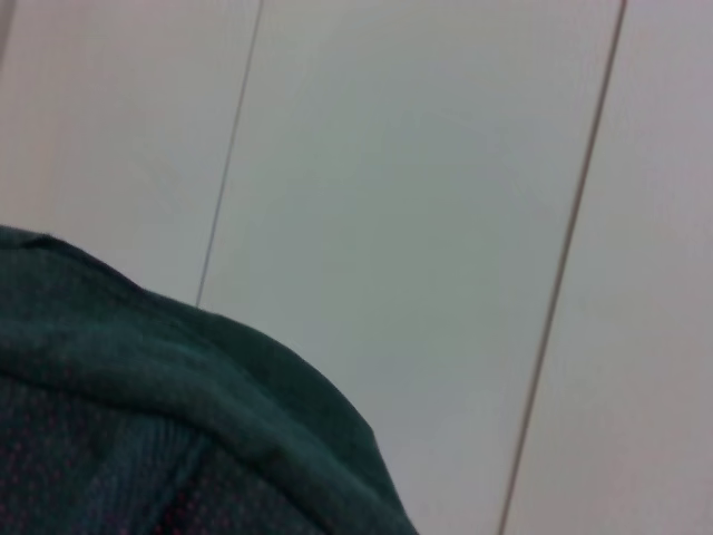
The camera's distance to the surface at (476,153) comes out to 45 cm.
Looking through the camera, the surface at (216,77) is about 66 cm away.
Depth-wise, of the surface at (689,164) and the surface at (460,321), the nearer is the surface at (689,164).
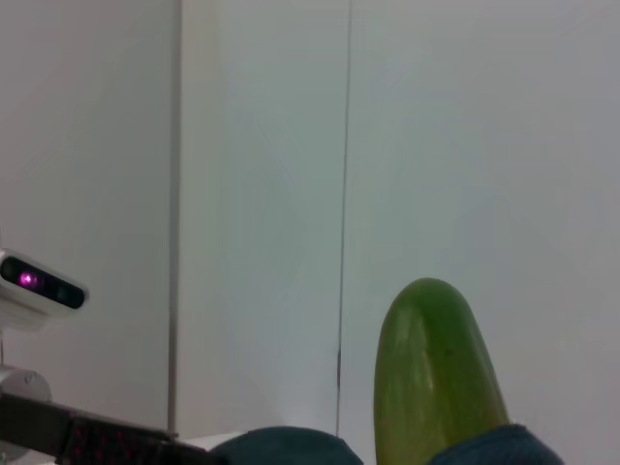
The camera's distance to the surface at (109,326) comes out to 120 cm.
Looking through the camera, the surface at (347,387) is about 63 cm away.
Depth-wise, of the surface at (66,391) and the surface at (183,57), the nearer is the surface at (183,57).
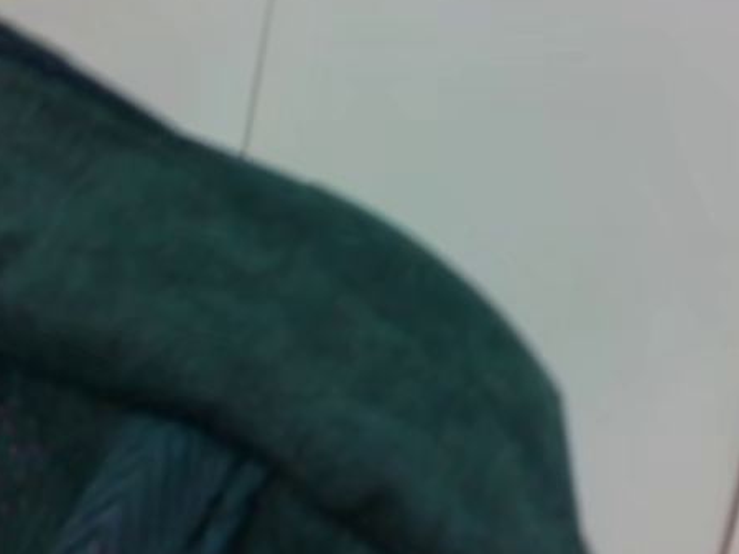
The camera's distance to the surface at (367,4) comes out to 55 cm.
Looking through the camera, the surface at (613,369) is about 43 cm away.
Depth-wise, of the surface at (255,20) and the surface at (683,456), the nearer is the surface at (683,456).
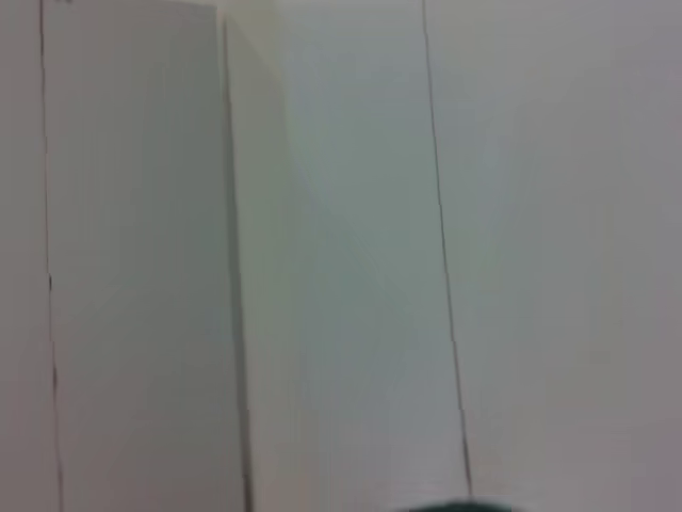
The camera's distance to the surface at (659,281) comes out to 43 cm.
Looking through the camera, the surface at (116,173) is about 114 cm away.
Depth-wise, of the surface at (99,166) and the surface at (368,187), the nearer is the surface at (368,187).
